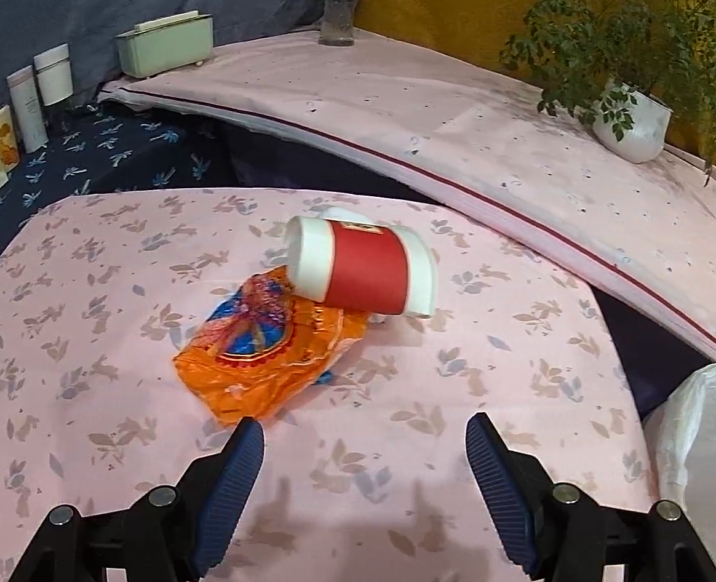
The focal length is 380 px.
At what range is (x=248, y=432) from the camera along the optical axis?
0.334ft

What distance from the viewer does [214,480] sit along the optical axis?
0.077m

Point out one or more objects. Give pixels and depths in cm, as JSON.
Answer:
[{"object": "table", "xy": [54, 474], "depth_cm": 16.3}, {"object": "cup", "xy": [361, 268], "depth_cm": 21.7}, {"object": "wrapper", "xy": [263, 351], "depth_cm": 22.6}]

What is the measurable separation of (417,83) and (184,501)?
0.710 metres

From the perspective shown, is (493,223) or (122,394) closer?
(122,394)

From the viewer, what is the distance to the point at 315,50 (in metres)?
0.773

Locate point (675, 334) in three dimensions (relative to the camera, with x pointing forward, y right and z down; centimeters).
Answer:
(29.0, 33.1, 3.8)

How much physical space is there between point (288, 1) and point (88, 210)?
89.0cm

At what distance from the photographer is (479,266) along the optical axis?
326 millimetres

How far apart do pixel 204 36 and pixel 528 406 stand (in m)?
0.838

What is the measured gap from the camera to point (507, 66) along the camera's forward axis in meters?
0.575

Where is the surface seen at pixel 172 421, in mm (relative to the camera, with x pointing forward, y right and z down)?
(203, -115, 79)

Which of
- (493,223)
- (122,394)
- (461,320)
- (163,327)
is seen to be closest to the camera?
(122,394)

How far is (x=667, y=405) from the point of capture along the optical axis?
0.231 m

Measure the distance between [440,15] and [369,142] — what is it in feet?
2.435

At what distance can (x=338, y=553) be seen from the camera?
16.2cm

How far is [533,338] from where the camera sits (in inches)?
10.77

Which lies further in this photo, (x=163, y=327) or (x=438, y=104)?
(x=438, y=104)
